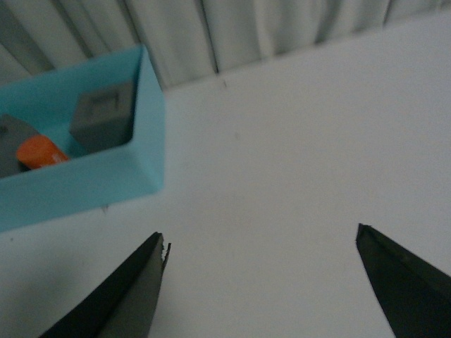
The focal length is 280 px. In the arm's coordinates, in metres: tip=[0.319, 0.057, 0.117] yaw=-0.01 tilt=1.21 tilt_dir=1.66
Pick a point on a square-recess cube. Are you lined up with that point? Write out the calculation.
Square-recess cube: at (104, 117)
Spot straight below the gripper: (287, 333)
Offset right in the picture ≈ -0.214 m
Offset up in the picture ≈ 0.255 m
Picture right, in the arm's axes = (cos(yaw), sin(yaw)) = (cos(-0.01), sin(-0.01)) = (1.000, -0.010)
Picture up, in the arm's axes = (-sin(yaw), cos(yaw)) = (0.010, 1.000)
Move = offset right * picture right + offset up * picture up = -0.214 * (1.000, -0.010) + 0.255 * (0.010, 1.000) = (-0.211, 0.257) m
New position = tip + move = (0.319, 0.057) + (-0.211, 0.257) = (0.108, 0.314) m
Length of the move = sqrt((-0.211)^2 + 0.257^2) = 0.333 m
Lined up (within 0.02 m)? 0.333 >= 0.02, so no
